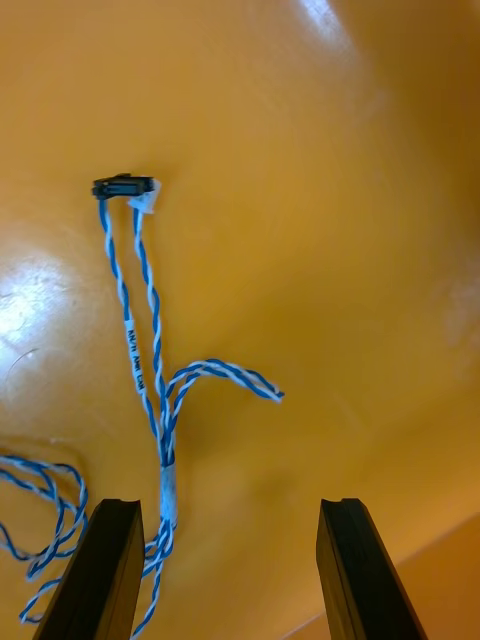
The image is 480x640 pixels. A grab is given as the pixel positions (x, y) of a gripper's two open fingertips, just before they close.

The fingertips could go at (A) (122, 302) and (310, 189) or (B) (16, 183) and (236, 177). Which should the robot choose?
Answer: B

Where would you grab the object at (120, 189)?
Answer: [[47, 202], [209, 182]]

